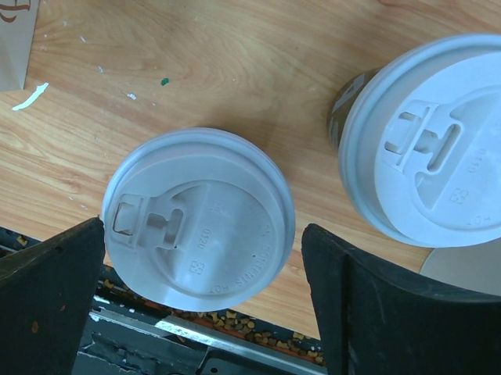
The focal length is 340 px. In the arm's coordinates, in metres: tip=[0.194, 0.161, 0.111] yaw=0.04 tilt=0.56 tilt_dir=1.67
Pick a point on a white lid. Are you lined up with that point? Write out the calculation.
White lid: at (199, 212)
Spot straight below the gripper: (202, 226)
Error right in the picture ~ -0.001 m
Error up in the picture ~ 0.008 m
Picture right, in the arm's axes = (cos(yaw), sin(yaw)) = (cos(0.04), sin(0.04)) = (0.999, 0.040)
Picture up, in the arm's axes = (-sin(yaw), cos(yaw)) = (-0.040, 0.999)
Move = error right * picture right + error up * picture up = -0.001 * (0.999, 0.040) + 0.008 * (-0.040, 0.999) = (-0.001, 0.008) m
Goal = tip + move = (0.194, 0.161) + (-0.001, 0.008) = (0.193, 0.169) m
Length of the move = sqrt((-0.001)**2 + 0.008**2) = 0.008 m
Lined up (within 0.02 m)? 0.008 < 0.02, so yes
